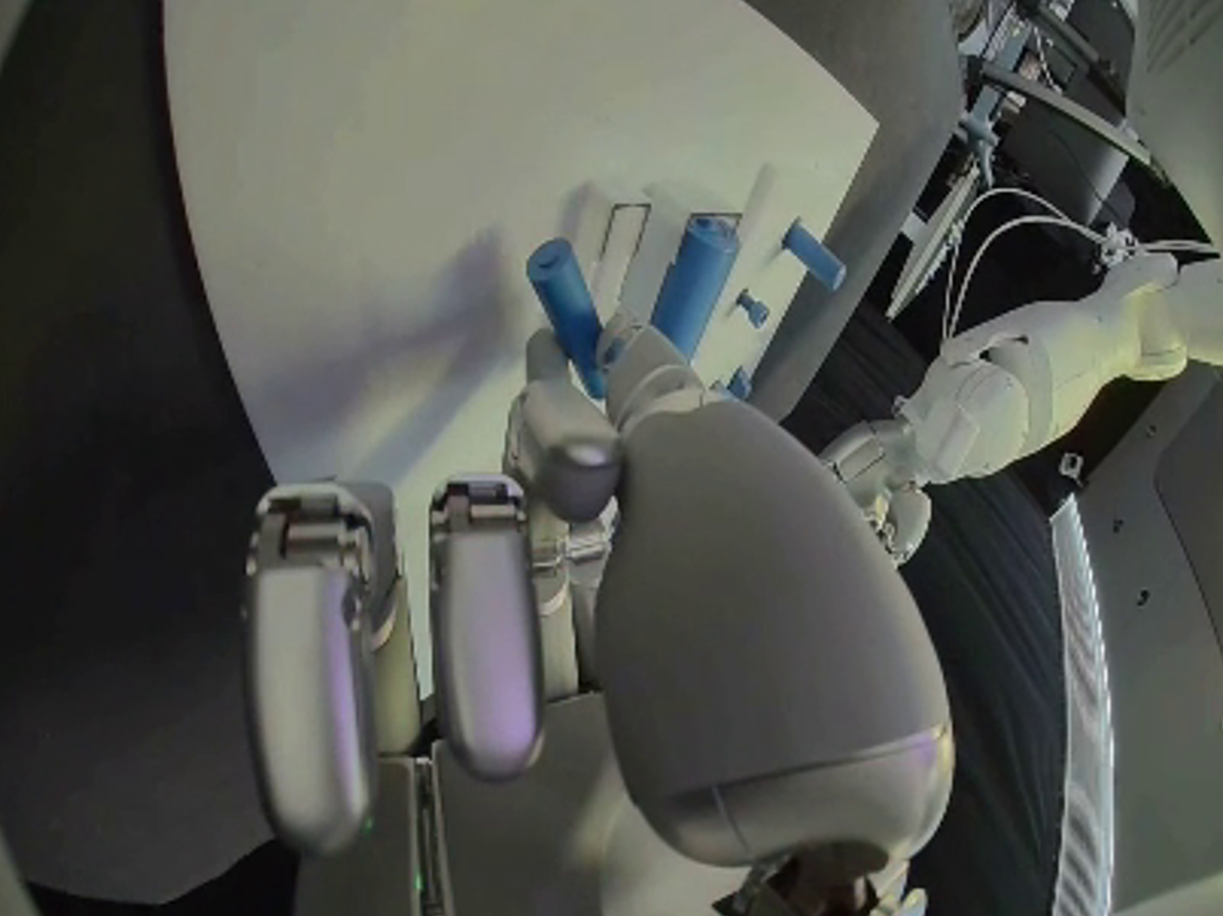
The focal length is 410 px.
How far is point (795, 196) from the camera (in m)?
0.228
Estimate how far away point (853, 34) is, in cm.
16.5
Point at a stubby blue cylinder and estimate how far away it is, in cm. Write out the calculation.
Position in the image: (695, 284)
Edge pixels: (666, 274), (719, 296)
Size in the image = √((719 - 666)² + (296 - 274)²) = 57 px
Real size ≈ 2.3 cm
Distance from the camera = focal length · real size / size in the image = 410 · 2.3 / 57 = 16.5 cm
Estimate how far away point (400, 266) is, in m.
0.094
